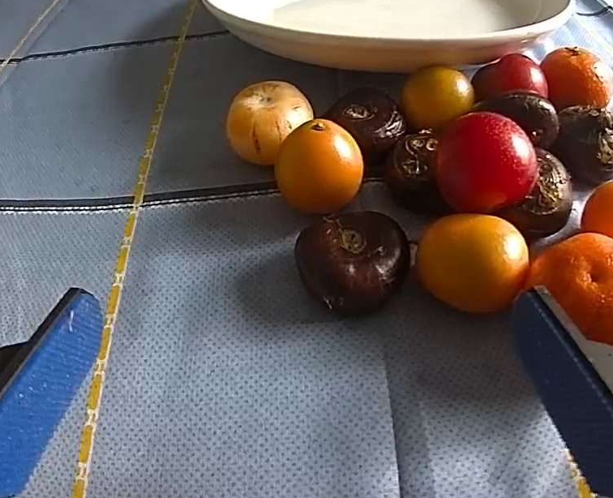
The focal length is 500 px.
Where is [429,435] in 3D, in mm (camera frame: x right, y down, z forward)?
(38, 61, 149)

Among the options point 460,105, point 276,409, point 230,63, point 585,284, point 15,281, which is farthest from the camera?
point 230,63

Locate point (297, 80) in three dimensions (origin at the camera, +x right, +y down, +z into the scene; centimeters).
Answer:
(-0.5, -9.9, 28.3)

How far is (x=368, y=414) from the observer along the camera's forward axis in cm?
15.6

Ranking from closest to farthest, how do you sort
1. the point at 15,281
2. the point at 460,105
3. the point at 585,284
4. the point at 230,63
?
the point at 585,284 → the point at 15,281 → the point at 460,105 → the point at 230,63

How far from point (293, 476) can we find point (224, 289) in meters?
0.079

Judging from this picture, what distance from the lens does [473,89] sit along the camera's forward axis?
0.735ft

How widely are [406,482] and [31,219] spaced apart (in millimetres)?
204

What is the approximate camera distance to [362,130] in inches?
8.66

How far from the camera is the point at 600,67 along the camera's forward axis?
223 millimetres

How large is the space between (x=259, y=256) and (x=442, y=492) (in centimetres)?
11.5

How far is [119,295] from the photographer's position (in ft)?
0.630

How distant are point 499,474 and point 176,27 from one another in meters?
0.355

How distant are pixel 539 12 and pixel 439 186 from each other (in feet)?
0.648

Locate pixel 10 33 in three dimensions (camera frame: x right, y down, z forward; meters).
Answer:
(-0.277, -0.185, 0.369)

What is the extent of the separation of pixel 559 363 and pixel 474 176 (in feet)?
0.306

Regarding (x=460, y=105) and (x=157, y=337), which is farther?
(x=460, y=105)

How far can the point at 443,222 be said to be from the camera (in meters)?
0.171

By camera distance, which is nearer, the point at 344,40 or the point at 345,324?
the point at 345,324

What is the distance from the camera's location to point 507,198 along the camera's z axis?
17.1 cm

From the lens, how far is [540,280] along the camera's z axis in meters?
0.148

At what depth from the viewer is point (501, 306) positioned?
0.535 ft

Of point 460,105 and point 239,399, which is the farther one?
point 460,105
